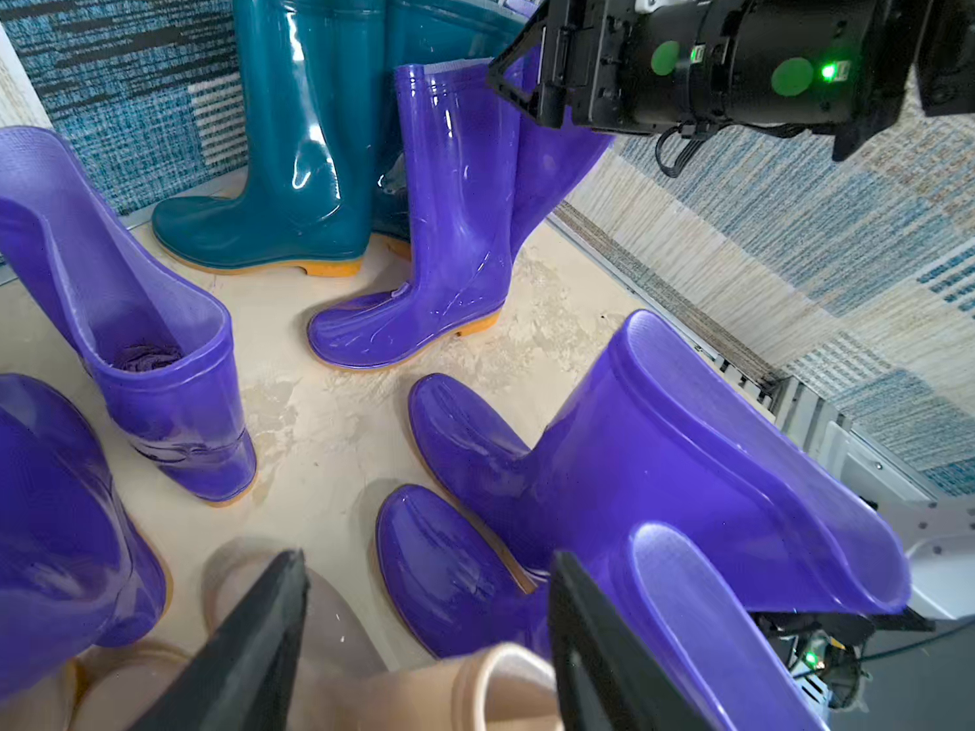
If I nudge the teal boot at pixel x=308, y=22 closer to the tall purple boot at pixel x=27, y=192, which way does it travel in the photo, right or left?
left
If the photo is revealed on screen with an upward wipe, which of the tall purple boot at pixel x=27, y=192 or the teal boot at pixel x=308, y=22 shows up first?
the tall purple boot
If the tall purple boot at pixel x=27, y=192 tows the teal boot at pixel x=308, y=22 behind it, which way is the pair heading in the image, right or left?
left
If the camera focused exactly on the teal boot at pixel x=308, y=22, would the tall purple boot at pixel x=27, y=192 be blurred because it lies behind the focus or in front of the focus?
in front of the focus
